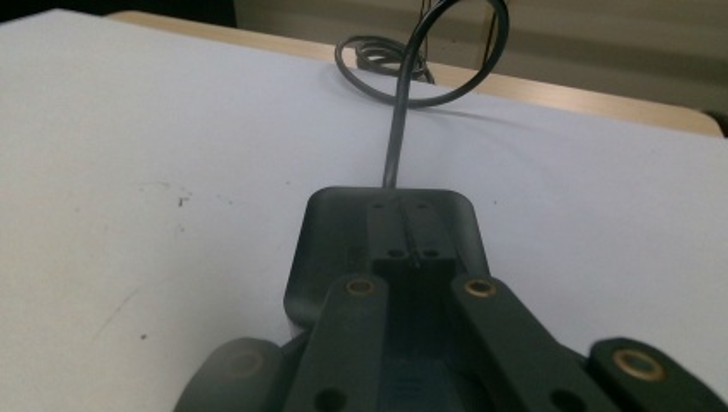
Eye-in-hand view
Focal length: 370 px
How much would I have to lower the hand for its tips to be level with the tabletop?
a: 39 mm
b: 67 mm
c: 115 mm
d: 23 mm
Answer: b
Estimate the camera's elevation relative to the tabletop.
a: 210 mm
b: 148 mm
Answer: b
